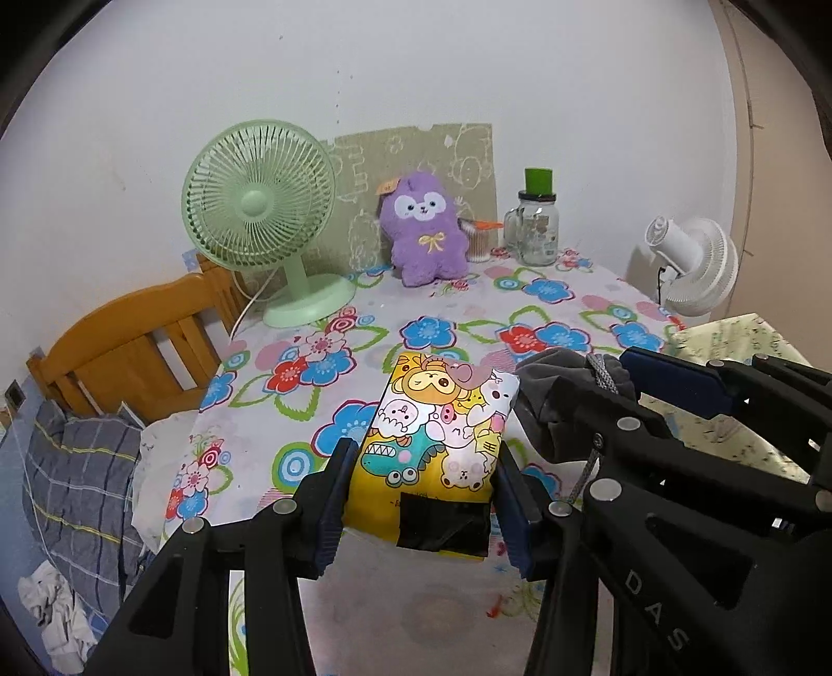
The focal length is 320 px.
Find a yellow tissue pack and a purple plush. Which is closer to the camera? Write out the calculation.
Yellow tissue pack: pixel (431, 442), depth ≈ 10.6 cm
Purple plush: pixel (417, 217), depth ≈ 50.9 cm
Comparison: 10.6 < 50.9
Closer to the camera: yellow tissue pack
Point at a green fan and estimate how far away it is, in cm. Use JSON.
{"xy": [258, 193], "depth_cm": 32.0}
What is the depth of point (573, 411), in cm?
10.3
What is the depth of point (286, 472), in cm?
26.7
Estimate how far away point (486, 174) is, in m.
0.578
